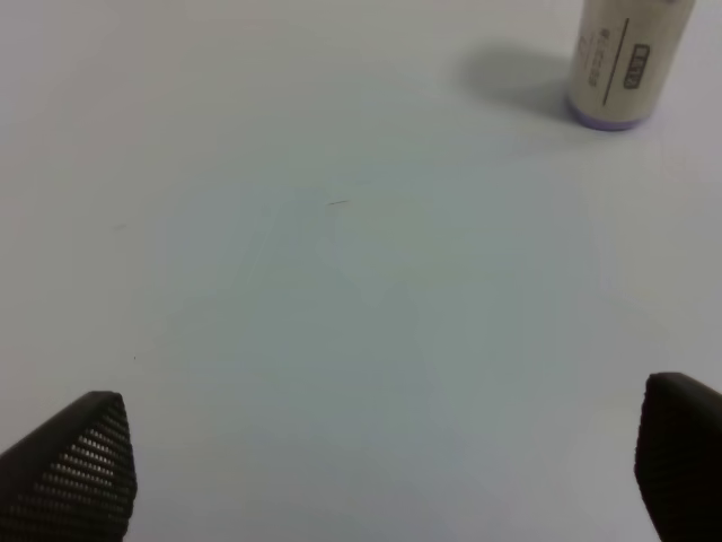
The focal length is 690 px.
the purple-topped roll position wrt fingertips: Right by 16 cm, up by 2 cm, forward by 36 cm
